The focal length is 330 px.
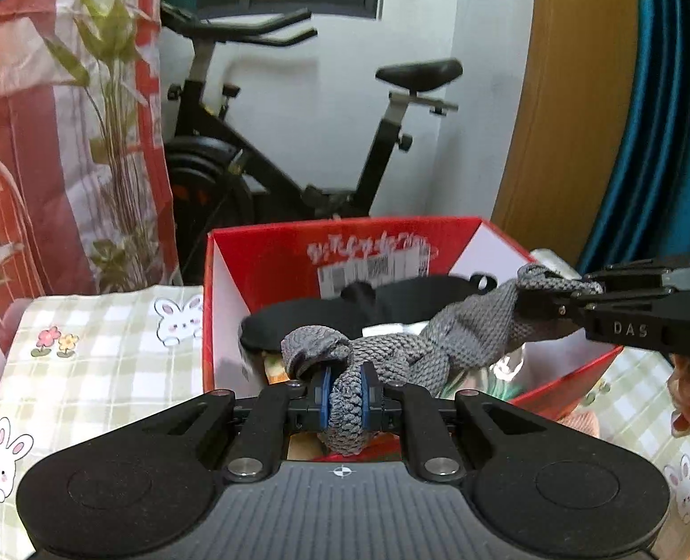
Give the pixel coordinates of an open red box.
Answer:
(277, 260)

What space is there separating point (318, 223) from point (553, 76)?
0.63m

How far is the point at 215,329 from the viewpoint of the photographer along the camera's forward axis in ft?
0.66

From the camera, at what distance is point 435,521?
4.3cm

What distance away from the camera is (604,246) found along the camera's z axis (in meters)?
0.71

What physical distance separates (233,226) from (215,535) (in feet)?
3.49

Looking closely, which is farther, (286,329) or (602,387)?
(602,387)

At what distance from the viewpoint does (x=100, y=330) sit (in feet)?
1.08

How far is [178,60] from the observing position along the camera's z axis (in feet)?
2.65

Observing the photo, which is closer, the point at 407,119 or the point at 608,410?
the point at 608,410

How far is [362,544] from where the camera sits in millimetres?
39

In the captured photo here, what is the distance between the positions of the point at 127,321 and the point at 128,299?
51 millimetres

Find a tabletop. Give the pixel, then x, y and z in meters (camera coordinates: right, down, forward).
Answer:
(94, 345), at (-0.297, 0.075, 0.309)

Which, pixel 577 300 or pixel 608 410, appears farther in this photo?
pixel 608 410

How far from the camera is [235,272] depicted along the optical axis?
313 mm

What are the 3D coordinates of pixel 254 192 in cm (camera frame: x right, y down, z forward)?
(-28.4, -27.7, 100.0)

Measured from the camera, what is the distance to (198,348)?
0.33 m

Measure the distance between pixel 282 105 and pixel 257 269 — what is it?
98.0 centimetres

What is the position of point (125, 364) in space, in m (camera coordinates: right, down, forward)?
(-0.240, 0.090, 0.298)
